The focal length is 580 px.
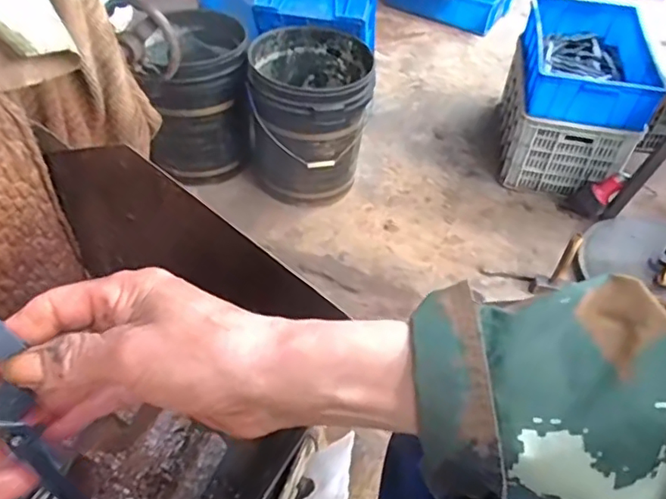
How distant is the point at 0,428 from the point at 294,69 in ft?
5.805

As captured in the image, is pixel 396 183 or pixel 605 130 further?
pixel 396 183

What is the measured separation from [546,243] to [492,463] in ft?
5.386

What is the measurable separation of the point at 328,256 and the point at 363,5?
803 mm

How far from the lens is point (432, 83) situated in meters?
2.472

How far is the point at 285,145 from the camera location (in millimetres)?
1682

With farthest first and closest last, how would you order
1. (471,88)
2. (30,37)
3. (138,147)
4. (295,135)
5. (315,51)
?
1. (471,88)
2. (315,51)
3. (295,135)
4. (138,147)
5. (30,37)

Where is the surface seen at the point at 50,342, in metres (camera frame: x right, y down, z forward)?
(-0.133, 0.044, 0.273)

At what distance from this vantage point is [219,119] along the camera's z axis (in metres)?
1.768

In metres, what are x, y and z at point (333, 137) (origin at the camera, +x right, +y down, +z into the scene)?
(0.001, -0.323, 1.679)

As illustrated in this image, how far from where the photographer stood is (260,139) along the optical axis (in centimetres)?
175.3

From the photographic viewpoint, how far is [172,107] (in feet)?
5.615

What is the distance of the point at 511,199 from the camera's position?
1985mm

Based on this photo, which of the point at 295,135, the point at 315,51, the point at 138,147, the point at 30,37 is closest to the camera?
the point at 30,37

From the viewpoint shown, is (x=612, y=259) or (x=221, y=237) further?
(x=612, y=259)

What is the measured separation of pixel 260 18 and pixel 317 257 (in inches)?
32.19

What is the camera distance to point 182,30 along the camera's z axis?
1.951 metres

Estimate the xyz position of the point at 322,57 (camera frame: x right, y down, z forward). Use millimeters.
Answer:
(-33, -615, 1858)

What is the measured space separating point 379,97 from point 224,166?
79.0 centimetres

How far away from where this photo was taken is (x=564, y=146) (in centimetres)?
183.0

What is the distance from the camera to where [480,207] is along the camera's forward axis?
194.4 centimetres

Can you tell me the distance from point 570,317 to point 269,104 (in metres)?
1.425

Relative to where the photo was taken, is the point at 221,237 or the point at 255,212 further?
the point at 255,212
